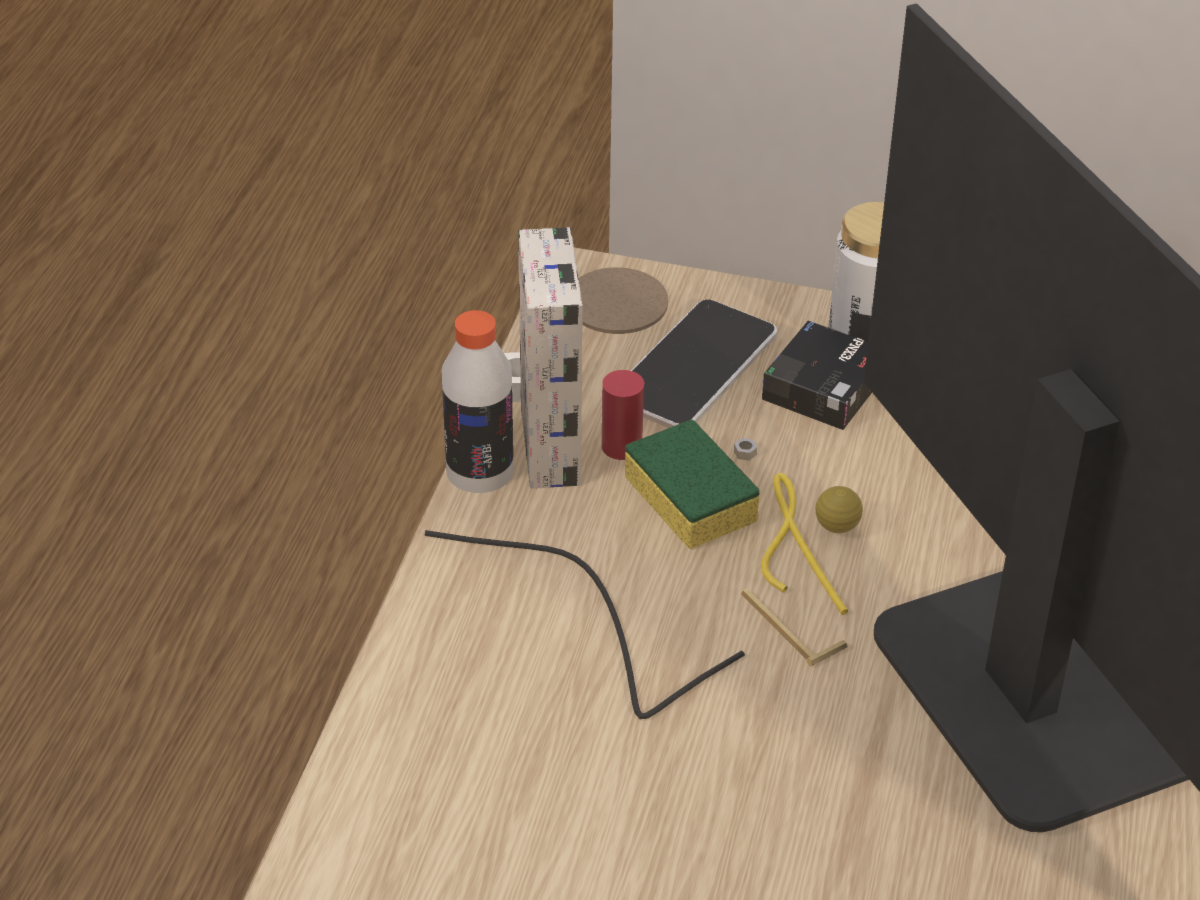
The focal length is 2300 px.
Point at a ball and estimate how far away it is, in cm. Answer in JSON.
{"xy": [839, 509], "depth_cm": 172.8}
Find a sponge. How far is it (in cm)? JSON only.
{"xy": [691, 483], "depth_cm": 174.2}
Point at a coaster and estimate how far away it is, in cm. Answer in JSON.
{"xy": [621, 300], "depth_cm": 195.7}
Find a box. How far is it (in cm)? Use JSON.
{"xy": [819, 375], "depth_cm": 184.6}
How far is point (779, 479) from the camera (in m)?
1.789
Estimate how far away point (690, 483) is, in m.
1.742
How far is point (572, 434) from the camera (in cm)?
175.2
